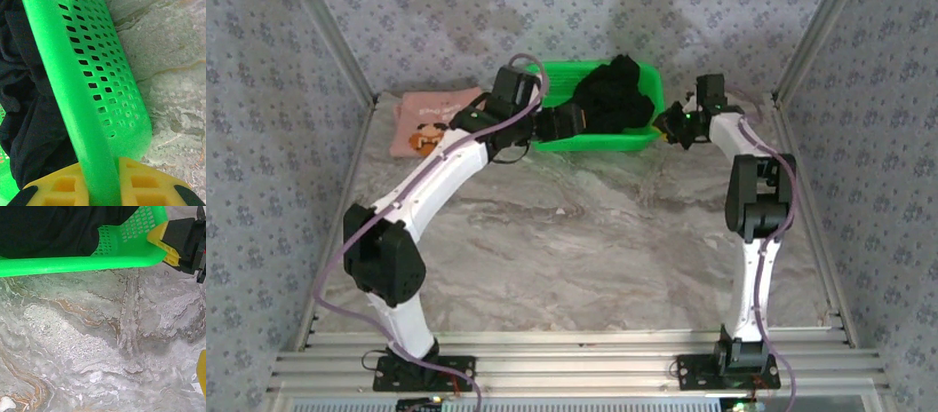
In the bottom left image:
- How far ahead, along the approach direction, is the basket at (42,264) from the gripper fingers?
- 156mm along the approach axis.
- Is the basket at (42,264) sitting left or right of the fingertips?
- Hmm, left.
